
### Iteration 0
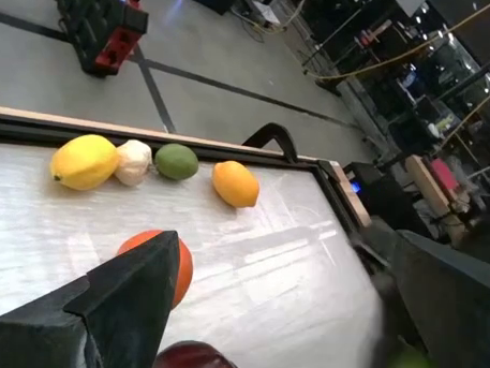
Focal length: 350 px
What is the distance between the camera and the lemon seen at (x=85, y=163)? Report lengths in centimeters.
32 centimeters
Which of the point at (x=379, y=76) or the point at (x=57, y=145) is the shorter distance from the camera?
the point at (x=57, y=145)

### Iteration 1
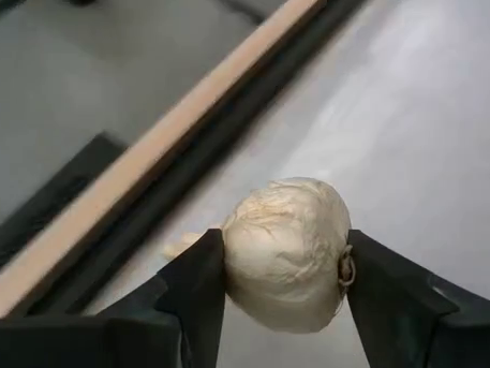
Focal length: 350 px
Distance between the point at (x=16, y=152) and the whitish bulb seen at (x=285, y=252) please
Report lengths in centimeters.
125 centimeters
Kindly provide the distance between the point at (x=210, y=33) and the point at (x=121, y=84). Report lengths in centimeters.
39 centimeters
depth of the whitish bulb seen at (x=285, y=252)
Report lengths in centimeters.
9 centimeters
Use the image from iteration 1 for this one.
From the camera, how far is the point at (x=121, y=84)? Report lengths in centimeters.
122 centimeters
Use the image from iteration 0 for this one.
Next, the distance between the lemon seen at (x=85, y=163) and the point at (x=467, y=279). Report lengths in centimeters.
32 centimeters
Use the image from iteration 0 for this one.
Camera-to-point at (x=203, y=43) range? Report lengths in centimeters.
283 centimeters
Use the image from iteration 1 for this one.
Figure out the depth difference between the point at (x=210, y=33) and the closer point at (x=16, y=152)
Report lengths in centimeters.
23 centimeters
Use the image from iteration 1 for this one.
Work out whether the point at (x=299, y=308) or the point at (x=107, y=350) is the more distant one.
the point at (x=299, y=308)
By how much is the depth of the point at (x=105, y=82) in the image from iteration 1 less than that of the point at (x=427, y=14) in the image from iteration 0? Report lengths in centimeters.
267 centimeters
